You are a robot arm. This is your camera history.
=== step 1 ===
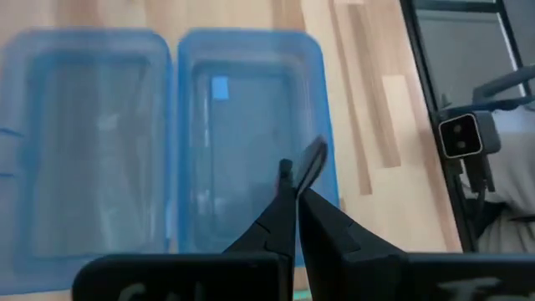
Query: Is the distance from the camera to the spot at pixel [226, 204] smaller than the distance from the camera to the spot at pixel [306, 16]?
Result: Yes.
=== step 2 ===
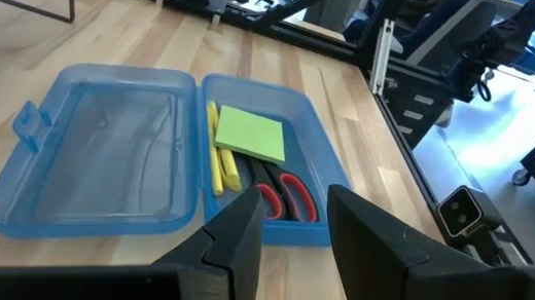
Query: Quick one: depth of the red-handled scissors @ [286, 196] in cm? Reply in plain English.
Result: 31.8 cm, roughly.
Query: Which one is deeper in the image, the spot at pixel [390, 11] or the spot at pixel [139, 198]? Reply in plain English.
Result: The more distant is the spot at pixel [390, 11].
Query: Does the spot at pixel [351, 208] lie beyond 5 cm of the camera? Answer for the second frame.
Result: Yes.
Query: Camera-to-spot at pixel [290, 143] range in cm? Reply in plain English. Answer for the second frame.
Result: About 39.9 cm.
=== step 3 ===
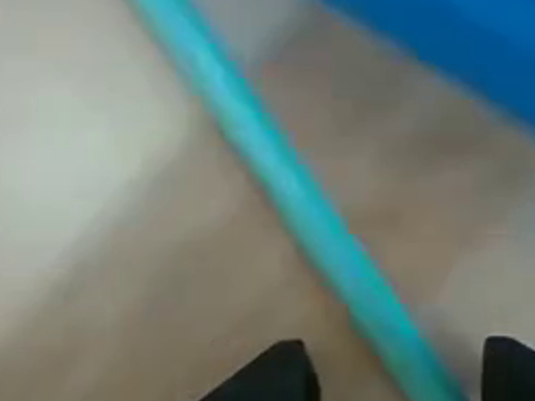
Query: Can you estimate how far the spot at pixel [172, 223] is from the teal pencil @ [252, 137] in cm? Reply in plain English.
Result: Around 1.6 cm, point to point.
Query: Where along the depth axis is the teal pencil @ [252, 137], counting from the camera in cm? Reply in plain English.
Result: Depth: 9.8 cm.
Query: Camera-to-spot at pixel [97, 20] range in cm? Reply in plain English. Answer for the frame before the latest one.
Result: 48.0 cm.
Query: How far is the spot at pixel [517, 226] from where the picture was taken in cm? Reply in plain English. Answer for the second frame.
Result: Maybe 204.2 cm.
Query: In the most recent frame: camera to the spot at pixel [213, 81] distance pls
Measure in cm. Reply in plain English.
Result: Around 9.9 cm.
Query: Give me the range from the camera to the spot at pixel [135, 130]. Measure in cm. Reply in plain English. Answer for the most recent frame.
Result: 9.9 cm.
